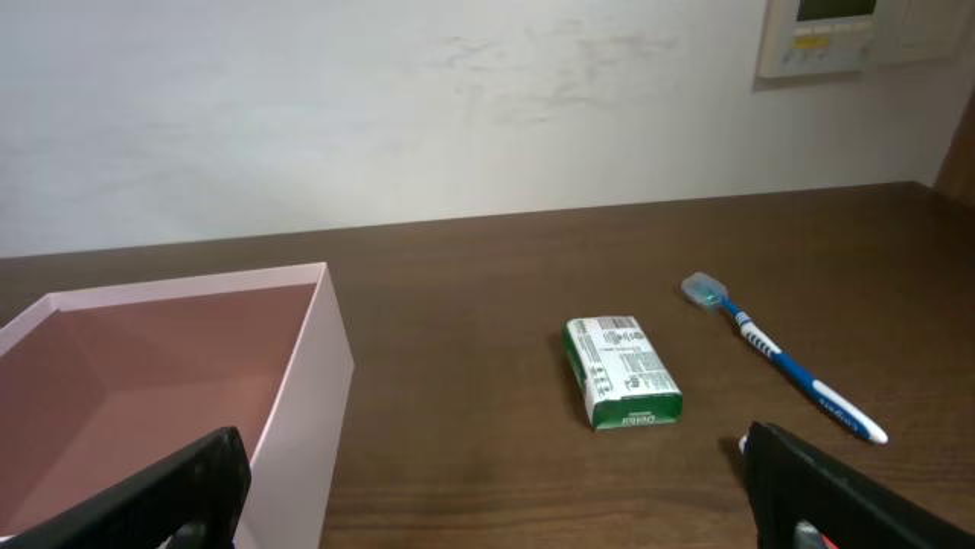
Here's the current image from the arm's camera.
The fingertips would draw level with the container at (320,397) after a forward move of 16 cm.
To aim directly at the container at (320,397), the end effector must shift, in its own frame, down.
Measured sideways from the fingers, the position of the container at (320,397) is 10 cm left.
